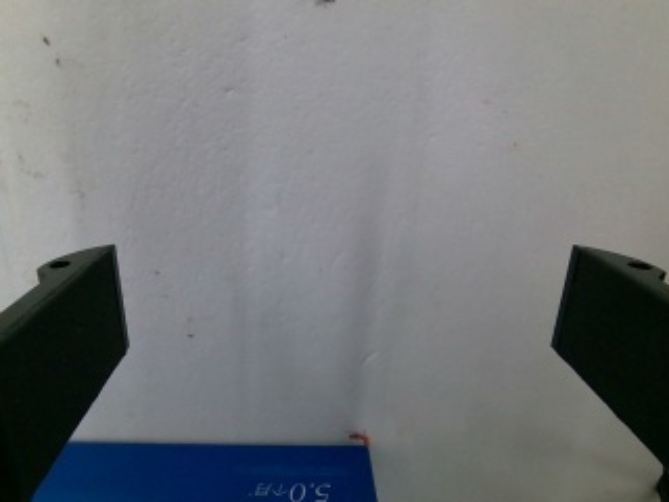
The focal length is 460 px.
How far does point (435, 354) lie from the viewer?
0.206m

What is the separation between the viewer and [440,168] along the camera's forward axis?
18.2 centimetres

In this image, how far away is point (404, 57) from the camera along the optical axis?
169 mm

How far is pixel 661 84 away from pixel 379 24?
108 millimetres

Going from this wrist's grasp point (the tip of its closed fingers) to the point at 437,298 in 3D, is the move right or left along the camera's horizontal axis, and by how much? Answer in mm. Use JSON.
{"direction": "right", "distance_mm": 43}

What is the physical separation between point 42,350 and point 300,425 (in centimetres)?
16.3

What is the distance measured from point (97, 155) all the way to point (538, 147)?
0.173 metres

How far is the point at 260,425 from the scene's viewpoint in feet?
0.693

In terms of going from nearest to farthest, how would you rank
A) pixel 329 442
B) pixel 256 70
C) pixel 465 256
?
1. pixel 256 70
2. pixel 465 256
3. pixel 329 442

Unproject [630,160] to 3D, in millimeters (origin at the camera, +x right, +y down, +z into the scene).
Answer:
(115, -36, 186)

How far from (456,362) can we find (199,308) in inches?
4.59

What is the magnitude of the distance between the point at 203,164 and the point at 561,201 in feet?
0.471

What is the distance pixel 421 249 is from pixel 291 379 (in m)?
0.082

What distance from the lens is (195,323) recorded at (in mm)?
195

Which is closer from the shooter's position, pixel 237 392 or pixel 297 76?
pixel 297 76

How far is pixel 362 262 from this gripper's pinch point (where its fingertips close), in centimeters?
7.8

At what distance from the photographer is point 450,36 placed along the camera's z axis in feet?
0.553

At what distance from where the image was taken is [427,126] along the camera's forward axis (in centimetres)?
17.7

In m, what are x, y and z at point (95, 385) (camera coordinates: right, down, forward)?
(-0.045, 0.025, 0.082)

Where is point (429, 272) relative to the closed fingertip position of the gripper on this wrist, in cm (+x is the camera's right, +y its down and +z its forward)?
(3.9, 0.2, 8.0)

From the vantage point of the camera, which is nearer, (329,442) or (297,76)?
(297,76)

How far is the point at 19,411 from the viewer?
0.060 metres

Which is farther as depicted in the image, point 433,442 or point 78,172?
point 433,442

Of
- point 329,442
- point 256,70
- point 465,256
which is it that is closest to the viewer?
point 256,70

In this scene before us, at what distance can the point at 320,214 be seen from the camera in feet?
0.604

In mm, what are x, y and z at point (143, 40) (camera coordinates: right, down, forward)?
(-70, -77, 161)

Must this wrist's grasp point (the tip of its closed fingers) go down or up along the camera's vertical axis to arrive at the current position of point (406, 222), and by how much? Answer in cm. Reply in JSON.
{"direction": "up", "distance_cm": 1.9}
